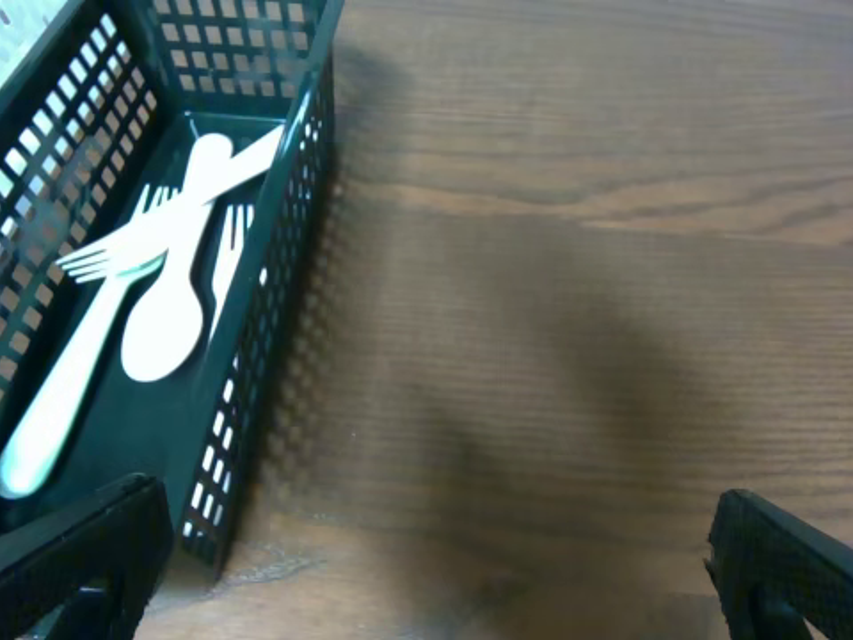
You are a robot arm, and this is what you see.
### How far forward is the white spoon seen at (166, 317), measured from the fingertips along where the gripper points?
About 16.7 cm.

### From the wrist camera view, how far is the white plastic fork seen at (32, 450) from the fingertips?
About 21.0 cm.

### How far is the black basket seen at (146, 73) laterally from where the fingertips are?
Left: 16.4 cm.

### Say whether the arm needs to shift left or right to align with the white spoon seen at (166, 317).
Left.

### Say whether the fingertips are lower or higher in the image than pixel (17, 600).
Higher.

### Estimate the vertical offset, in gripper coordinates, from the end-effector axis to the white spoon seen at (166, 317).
Down: 3.8 cm.

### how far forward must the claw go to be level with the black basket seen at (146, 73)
About 27.6 cm.

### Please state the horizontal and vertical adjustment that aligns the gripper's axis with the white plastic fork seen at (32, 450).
Left: 16.2 cm / down: 7.2 cm.

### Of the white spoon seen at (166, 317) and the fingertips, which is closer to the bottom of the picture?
The fingertips.

